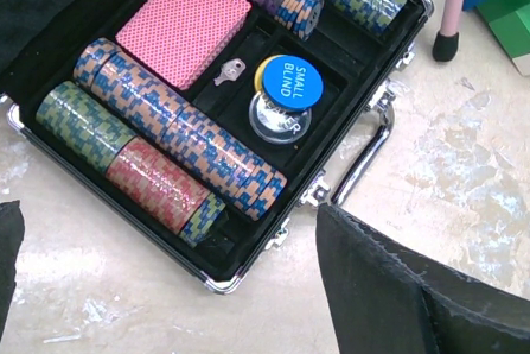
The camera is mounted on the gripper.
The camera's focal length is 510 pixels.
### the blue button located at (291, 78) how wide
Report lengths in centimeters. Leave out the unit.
4.9

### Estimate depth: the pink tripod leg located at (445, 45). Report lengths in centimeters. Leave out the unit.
43.5

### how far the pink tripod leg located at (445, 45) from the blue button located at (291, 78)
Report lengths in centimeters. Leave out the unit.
14.4

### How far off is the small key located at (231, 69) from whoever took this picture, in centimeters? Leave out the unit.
42.4

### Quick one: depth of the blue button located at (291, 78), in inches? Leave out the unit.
16.1

